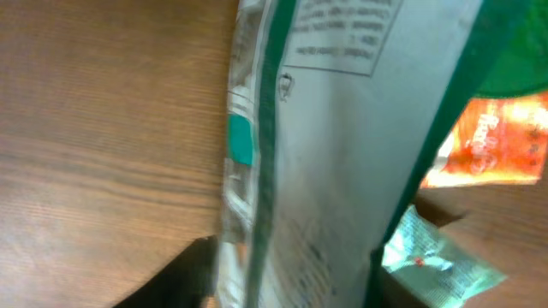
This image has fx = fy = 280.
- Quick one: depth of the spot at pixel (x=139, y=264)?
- About 20.9 cm from the camera.
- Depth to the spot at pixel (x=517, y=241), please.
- 19.5 cm or so.
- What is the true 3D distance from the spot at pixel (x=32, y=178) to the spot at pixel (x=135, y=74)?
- 10.8 cm
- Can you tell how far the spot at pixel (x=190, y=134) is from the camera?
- That's 18.0 cm.
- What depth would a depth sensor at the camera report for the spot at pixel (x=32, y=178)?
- Estimated at 19.2 cm.
